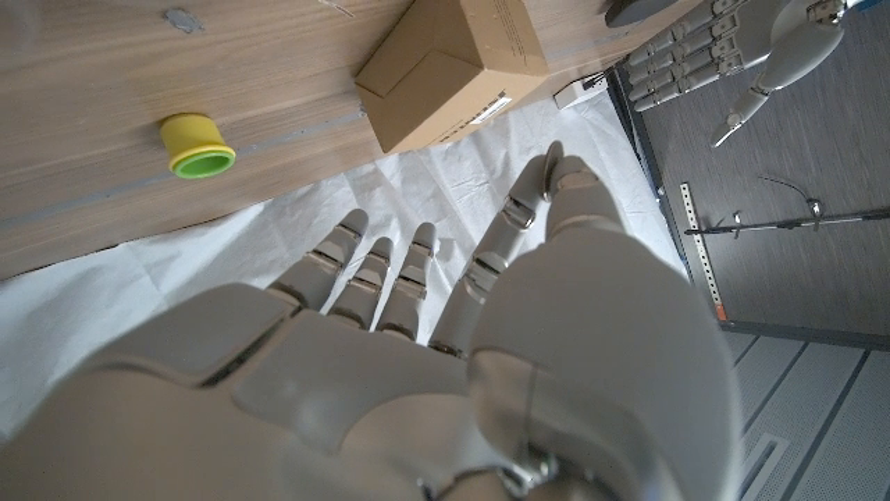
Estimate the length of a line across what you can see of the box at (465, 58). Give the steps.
Actual size ≈ 19.5 cm
Edges: (362, 98), (535, 32)
Size in pixels = √((535 - 362)² + (98 - 32)²) = 185 px
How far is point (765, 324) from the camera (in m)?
1.812
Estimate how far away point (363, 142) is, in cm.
55.8
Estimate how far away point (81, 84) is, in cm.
20.5
